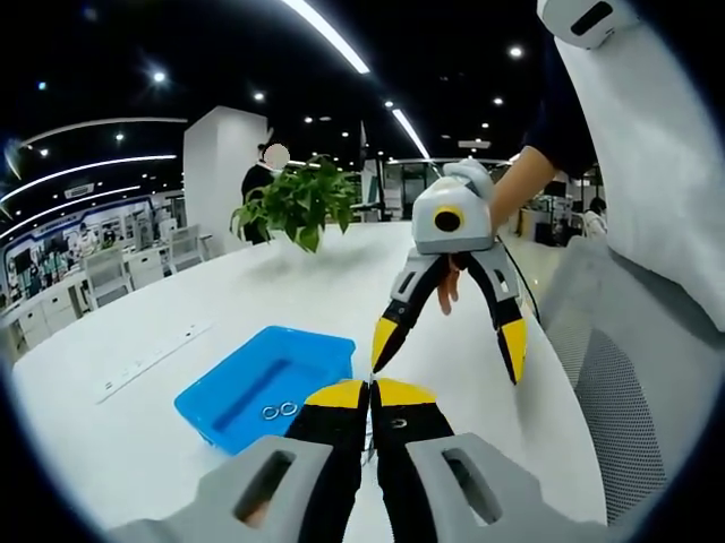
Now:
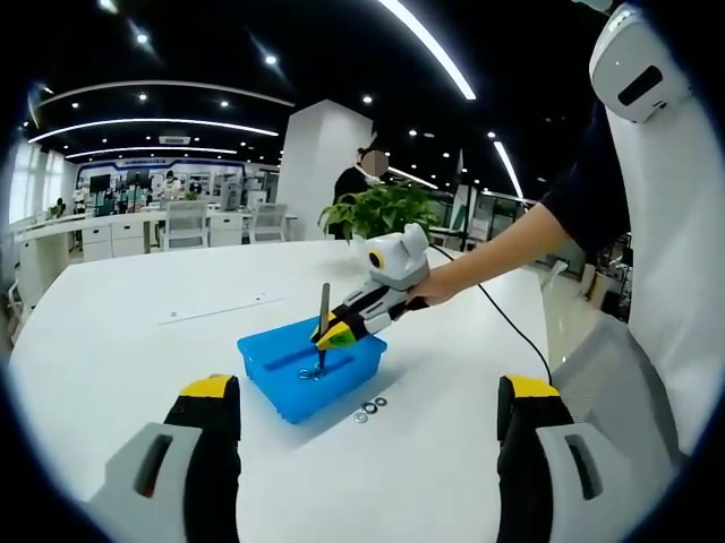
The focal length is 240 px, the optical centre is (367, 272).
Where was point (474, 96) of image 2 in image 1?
[366, 69]
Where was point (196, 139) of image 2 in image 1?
[99, 184]
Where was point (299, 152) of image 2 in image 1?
[199, 167]
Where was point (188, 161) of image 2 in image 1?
[97, 209]
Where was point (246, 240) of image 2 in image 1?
[168, 273]
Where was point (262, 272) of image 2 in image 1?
[186, 301]
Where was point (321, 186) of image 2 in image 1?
[226, 195]
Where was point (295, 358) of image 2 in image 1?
[249, 396]
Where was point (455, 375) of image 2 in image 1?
[441, 347]
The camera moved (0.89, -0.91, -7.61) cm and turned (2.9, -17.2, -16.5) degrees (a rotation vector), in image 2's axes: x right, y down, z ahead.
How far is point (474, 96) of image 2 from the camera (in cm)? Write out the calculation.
Same point in image 1: (366, 69)
Lens distortion: too large to triangulate
Depth ~ 201.6 cm
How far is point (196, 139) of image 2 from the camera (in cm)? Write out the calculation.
Same point in image 1: (99, 184)
Lens distortion: too large to triangulate
Depth ~ 395.6 cm
